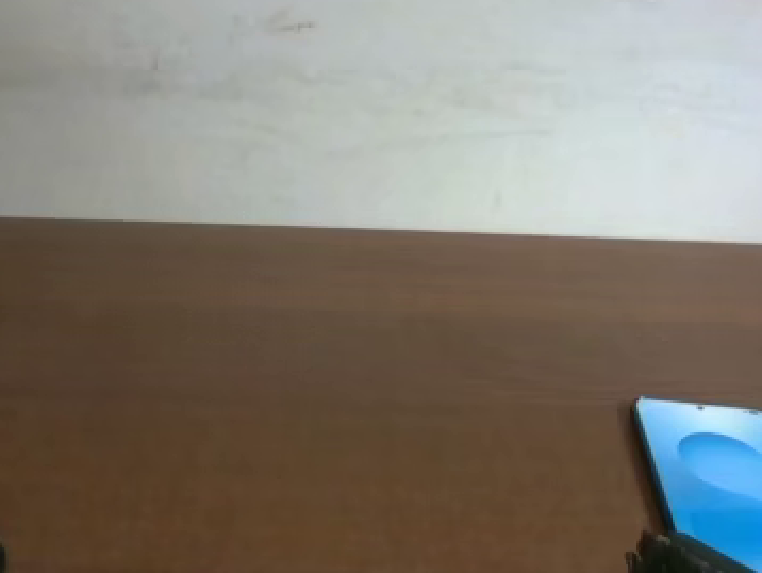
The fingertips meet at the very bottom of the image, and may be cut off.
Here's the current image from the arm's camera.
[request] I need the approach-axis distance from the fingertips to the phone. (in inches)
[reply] 7.9
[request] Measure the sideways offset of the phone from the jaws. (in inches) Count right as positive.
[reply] +7.9
